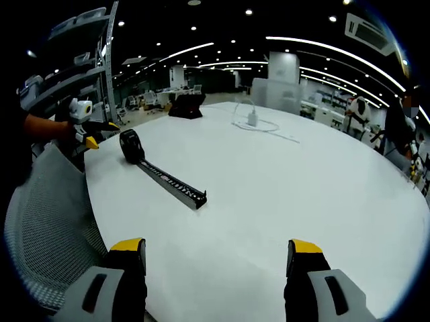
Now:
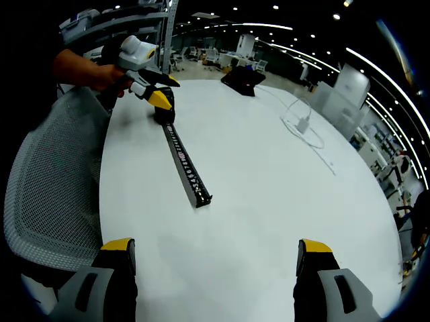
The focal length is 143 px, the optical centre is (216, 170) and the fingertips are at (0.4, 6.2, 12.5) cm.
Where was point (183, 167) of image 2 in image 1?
[170, 184]
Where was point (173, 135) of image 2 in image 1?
[149, 167]
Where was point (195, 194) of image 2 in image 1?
[191, 198]
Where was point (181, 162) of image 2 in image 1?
[166, 182]
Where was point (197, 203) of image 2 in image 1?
[196, 205]
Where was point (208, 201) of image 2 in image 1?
[204, 198]
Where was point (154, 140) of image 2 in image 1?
[134, 176]
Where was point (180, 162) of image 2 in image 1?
[165, 182]
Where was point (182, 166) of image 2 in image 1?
[169, 184]
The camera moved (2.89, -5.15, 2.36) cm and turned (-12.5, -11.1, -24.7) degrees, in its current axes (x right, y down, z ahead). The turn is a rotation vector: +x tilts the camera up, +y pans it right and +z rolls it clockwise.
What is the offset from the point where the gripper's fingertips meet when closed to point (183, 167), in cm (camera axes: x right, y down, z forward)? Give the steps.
Same point in image 1: (170, 184)
Lens distortion: small
With the camera's turn undone = (170, 184) rotated by (12.5, 11.1, 24.7) degrees = (203, 139)
Parallax in y = 139 - 167 = -28 px
Pixels from centre = 139 - 170 = -31 px
Depth = (focal length * move down - pixels from centre * move ahead) / parallax = (143 * (-5.15) - (-31) * 2.36) / (-28) = (-736.45 - (-73.16)) / (-28) = -663.29 / (-28) = 23.7 cm
Right of the camera ≈ -5.7 cm
Down from the camera ≈ -0.5 cm
From the fingertips = (right, down, depth) - fingertips = (-5.7, -0.5, 23.7) - (0.4, 6.2, 12.5) = (-6.1, -6.7, 11.2) cm
Between the fingers? no
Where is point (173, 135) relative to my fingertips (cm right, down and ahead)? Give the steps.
Same point in image 1: (149, 167)
Lens distortion: small
With the camera's turn undone = (149, 167) rotated by (12.5, 11.1, 24.7) degrees = (191, 115)
Parallax in y = 115 - 135 = -20 px
Pixels from centre = 115 - 170 = -55 px
Depth = (focal length * move down - pixels from centre * move ahead) / parallax = (143 * (-5.15) - (-55) * 2.36) / (-20) = (-736.45 - (-129.8)) / (-20) = -606.65 / (-20) = 30.3 cm
Right of the camera ≈ -9.9 cm
Down from the camera ≈ -8.0 cm
From the fingertips = (right, down, depth) - fingertips = (-9.9, -8.0, 30.3) - (0.4, 6.2, 12.5) = (-10.3, -14.2, 17.8) cm
Between the fingers? no
